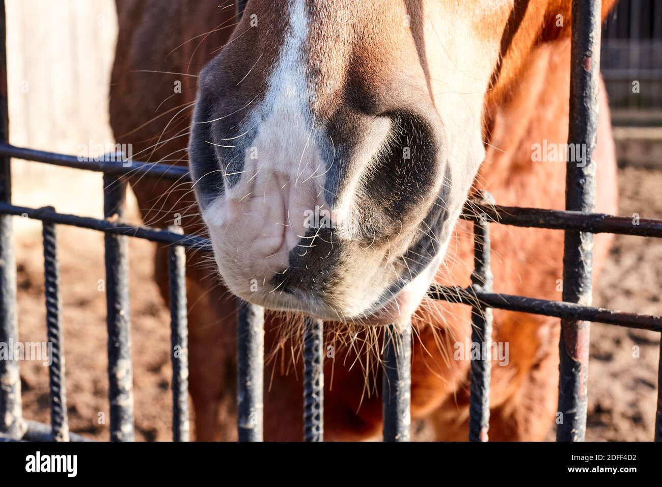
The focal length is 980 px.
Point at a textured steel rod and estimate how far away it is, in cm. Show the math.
Pixel: (117, 315)
Edges: (113, 176), (123, 440)
Size in pixels = √((123 − 113)² + (440 − 176)²) = 264 px
Real size ≈ 27.0 cm
Depth = focal length × real size / size in pixels = 980 × 27.0 / 264 = 100.2 cm
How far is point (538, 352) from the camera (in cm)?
120.2
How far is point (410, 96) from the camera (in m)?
0.72
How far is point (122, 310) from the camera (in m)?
0.99
